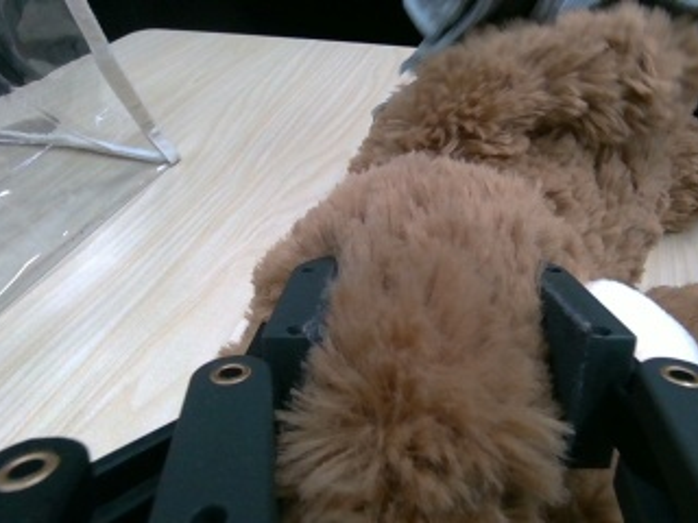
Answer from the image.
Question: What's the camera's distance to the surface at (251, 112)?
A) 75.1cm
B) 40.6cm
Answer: B) 40.6cm

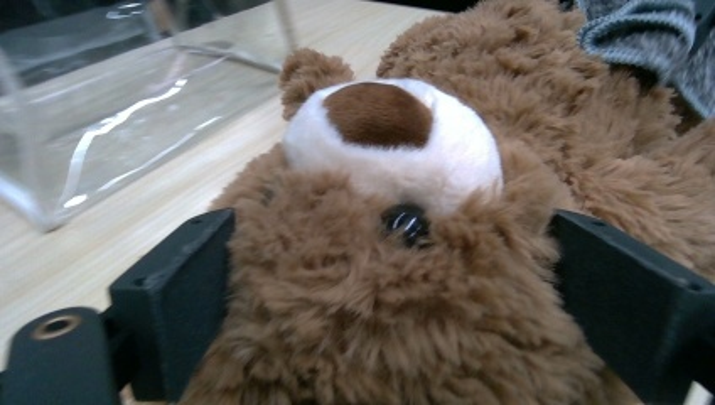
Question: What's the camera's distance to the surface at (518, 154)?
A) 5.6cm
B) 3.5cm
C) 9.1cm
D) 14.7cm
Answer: C) 9.1cm

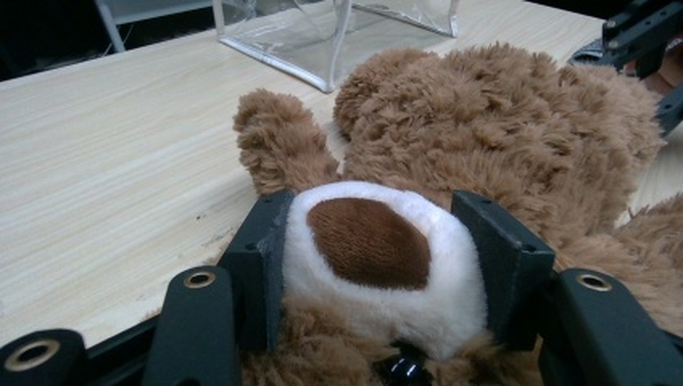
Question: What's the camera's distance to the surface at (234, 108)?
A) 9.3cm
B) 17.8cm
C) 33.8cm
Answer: C) 33.8cm

